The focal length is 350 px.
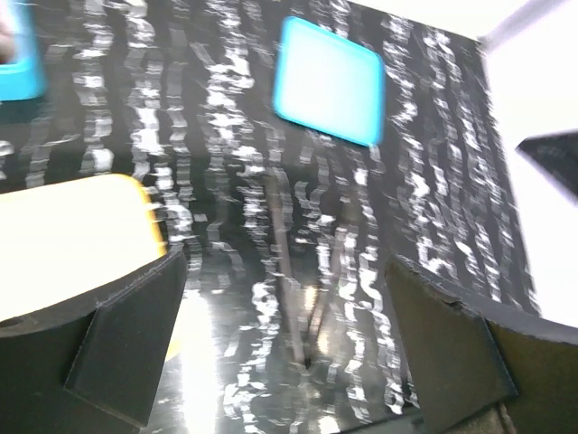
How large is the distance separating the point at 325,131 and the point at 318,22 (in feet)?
0.688

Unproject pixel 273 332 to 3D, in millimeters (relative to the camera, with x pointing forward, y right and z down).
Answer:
(457, -22, 145)

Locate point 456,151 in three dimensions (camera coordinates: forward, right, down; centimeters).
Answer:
(68.2, 32.4, -13.4)

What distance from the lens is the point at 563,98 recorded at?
68.8 cm

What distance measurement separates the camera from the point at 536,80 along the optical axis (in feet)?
2.406

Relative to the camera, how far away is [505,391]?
7.0cm

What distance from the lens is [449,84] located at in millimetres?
719

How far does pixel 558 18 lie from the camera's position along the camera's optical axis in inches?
27.42

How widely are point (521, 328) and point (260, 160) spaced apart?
1.481ft

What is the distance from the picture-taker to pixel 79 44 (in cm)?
43.4

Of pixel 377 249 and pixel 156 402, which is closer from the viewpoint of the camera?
pixel 156 402

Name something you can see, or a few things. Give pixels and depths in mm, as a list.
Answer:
- orange tray (72, 226): 386 mm
- teal box (18, 64): 354 mm
- lid (329, 80): 584 mm

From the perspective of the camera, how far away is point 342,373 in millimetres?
484

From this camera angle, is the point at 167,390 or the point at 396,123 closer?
the point at 167,390

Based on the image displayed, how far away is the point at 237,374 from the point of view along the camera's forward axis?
1.402 ft

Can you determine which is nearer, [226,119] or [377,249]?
[226,119]

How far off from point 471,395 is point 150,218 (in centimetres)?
40.5

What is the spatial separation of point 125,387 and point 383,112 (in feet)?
2.018
